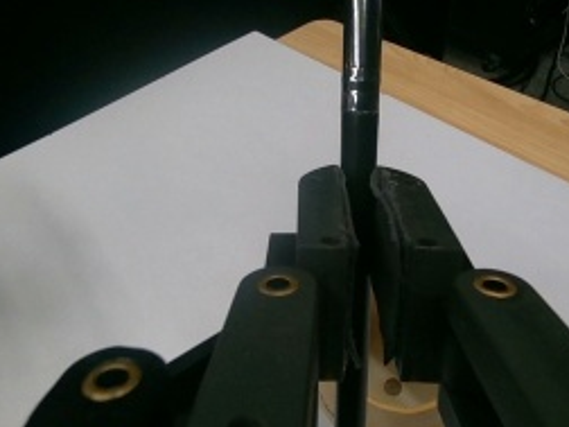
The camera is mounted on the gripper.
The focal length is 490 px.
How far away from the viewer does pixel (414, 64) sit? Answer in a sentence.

The range from the camera to pixel (414, 64) is 20 inches.

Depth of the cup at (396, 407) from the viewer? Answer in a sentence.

The cup at (396, 407) appears at a camera distance of 7 inches.

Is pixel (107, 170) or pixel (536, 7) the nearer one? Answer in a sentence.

Between pixel (536, 7) and pixel (107, 170), the nearer to the camera turns out to be pixel (107, 170).

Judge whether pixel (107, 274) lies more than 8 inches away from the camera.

Yes

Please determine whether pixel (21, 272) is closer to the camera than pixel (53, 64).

Yes

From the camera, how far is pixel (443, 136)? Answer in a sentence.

Along the camera's viewing axis, pixel (443, 136) is 15 inches out.

